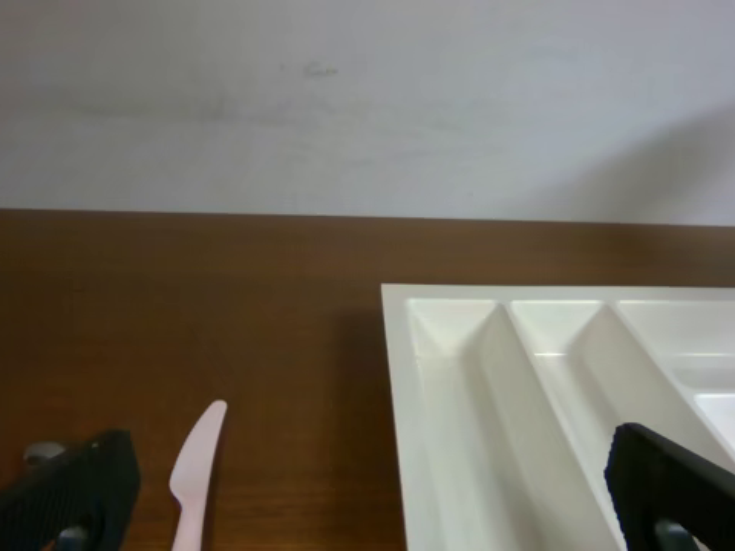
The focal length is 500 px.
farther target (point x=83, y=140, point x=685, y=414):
point x=83, y=140
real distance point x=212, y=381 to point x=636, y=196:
548 millimeters
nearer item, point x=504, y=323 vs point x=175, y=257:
point x=504, y=323
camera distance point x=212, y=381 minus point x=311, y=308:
-85 millimeters
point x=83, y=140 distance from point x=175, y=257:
195 millimeters
